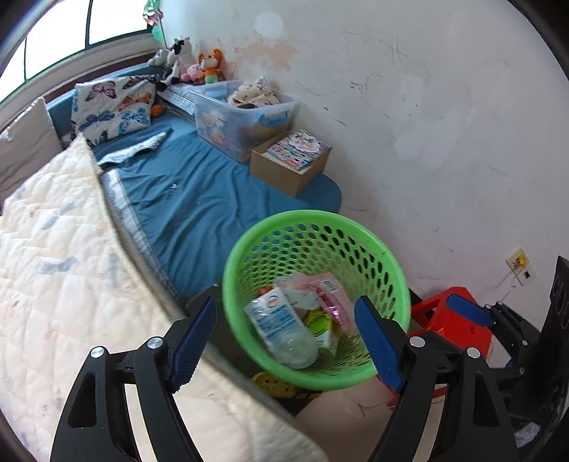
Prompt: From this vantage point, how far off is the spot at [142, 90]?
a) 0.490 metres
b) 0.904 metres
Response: b

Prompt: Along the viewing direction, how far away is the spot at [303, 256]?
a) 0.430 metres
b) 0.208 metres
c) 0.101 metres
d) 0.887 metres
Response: a

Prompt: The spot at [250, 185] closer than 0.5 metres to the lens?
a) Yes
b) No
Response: b

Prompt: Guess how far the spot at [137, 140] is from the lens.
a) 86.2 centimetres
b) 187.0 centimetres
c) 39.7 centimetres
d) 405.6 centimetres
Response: a

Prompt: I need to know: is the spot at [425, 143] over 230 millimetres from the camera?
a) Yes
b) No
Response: a

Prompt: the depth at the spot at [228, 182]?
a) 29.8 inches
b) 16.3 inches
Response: a

